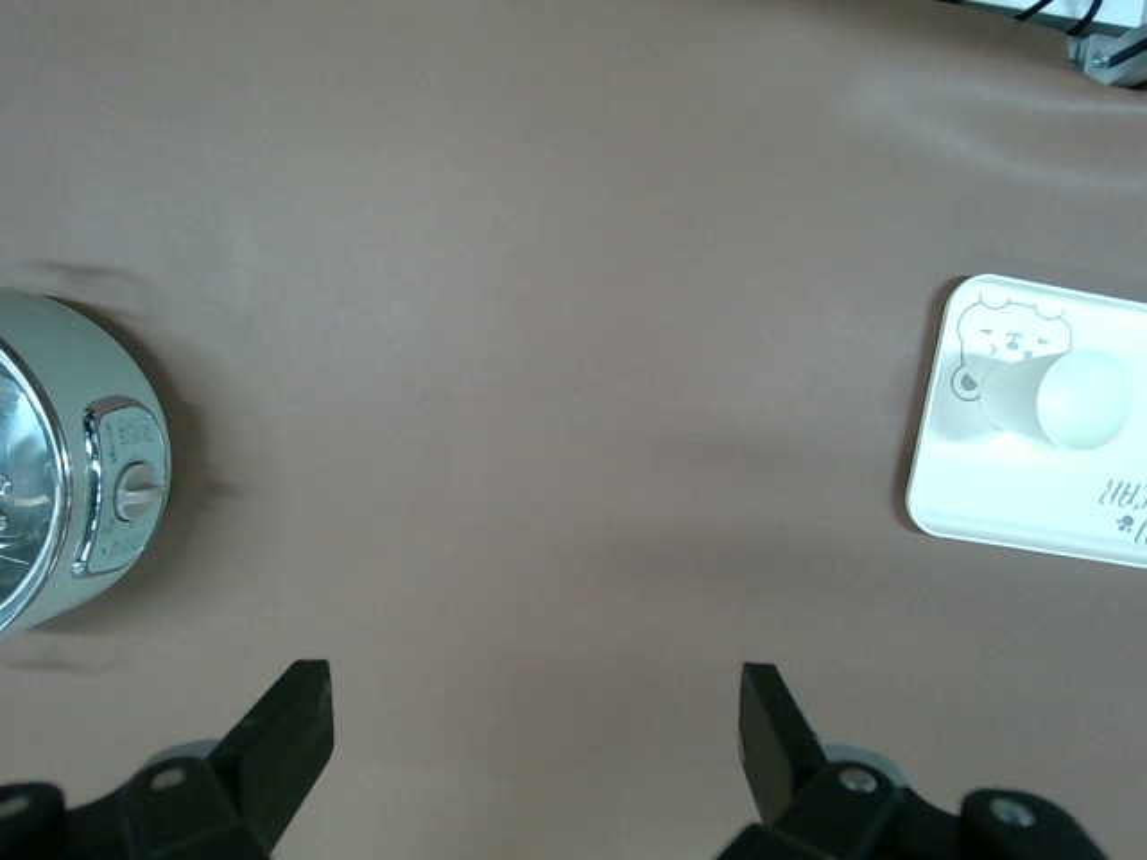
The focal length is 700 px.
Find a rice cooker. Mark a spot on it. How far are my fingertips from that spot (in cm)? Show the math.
Where the fingertips would meet: pixel (535, 700), depth ≈ 16.4 cm
Rice cooker: pixel (85, 457), depth ≈ 43.2 cm
Ahead = object depth − fingertip depth = 43.2 − 16.4 = 26.8 cm
Right of the fingertips ≈ -30.0 cm
Down from the fingertips ≈ -5.0 cm
Distance = √(ahead² + right² + down²) = √(26.8² + (-30.0)² + (-5.0)²) = 40.5 cm
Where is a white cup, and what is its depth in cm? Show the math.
Position in the image: (1069, 402)
Edge pixels: (1057, 355), (1057, 447)
Span in the image = 447 − 355 = 92 px
Physical span ≈ 6.6 cm
Depth = focal length × physical span / span in the image = 700 × 6.6 / 92 = 50.2 cm
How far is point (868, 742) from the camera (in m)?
0.610
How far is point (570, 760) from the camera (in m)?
0.594
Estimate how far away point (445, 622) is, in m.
0.577
